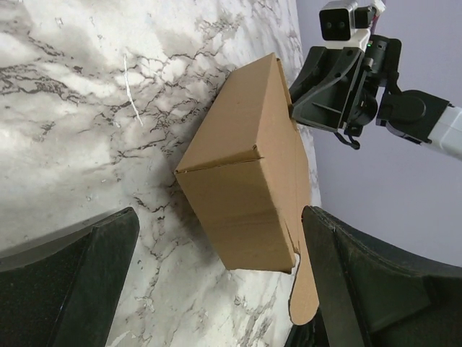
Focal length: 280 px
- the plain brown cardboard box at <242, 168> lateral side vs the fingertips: right
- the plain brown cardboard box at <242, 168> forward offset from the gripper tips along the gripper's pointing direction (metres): 0.016
